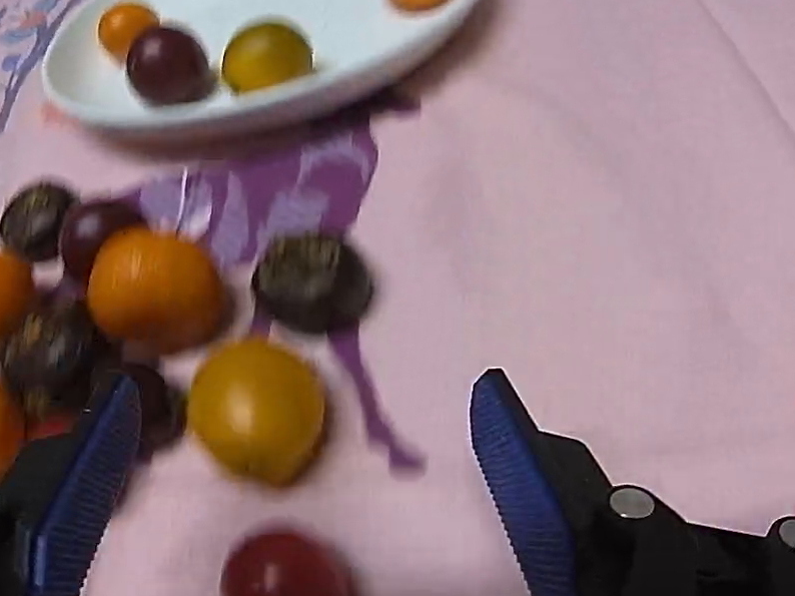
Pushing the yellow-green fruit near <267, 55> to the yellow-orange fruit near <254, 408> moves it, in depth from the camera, closer
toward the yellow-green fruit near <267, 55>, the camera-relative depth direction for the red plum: farther
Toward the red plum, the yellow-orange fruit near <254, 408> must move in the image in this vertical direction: down.
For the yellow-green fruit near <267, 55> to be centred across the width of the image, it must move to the right.
